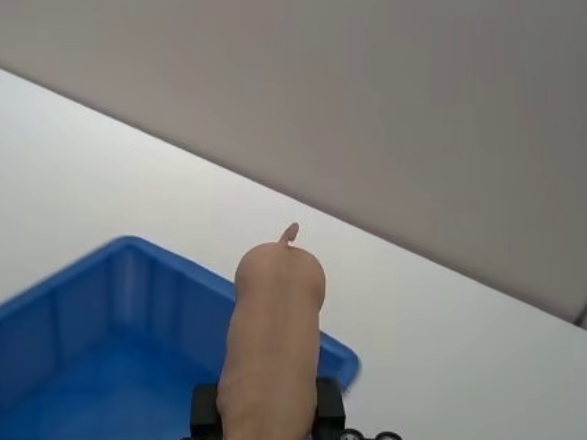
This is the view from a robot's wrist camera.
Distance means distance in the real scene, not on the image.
The direct distance between the spot at pixel 11,266 and the spot at pixel 233,118 works out to 286 millimeters.
Depth comparison of the spot at pixel 562,51 and the spot at pixel 258,89: the farther is the spot at pixel 258,89.
From where the picture was taken, the spot at pixel 348,234 is about 548 millimeters away.
The spot at pixel 233,118 appears at a camera distance of 601 millimeters.
Looking at the spot at pixel 291,365 and the spot at pixel 80,298, the one further back is the spot at pixel 80,298.
The spot at pixel 11,266 lies at roughly 411 millimeters from the camera.
